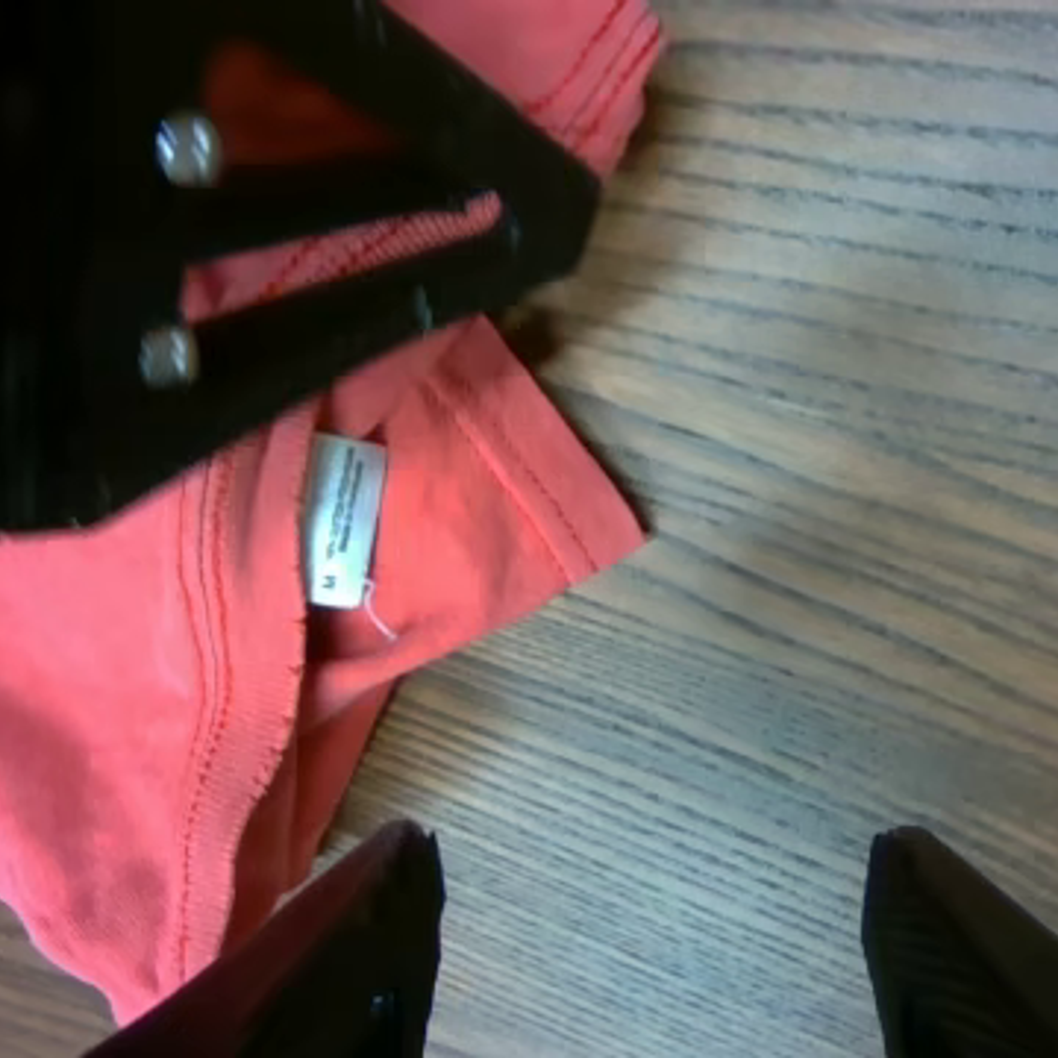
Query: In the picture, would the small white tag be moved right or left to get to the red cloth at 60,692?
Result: left
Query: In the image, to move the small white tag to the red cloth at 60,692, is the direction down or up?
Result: down
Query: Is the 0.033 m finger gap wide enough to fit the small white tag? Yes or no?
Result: Yes.
